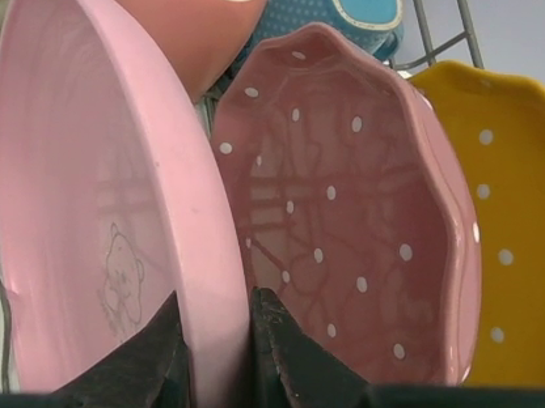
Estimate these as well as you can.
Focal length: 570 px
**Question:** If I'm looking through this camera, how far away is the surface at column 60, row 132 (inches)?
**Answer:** Around 8.4 inches.

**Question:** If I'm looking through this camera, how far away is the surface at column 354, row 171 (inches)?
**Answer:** Around 9.2 inches.

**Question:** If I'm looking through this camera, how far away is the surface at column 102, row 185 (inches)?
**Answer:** Around 7.8 inches.

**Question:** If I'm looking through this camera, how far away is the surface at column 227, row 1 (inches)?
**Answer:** Around 10.2 inches.

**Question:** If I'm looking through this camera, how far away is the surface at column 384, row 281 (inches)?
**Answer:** Around 8.7 inches.

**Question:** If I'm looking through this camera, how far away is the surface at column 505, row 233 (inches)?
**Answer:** Around 11.1 inches.

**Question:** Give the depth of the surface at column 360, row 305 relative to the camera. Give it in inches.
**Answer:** Around 9.3 inches.

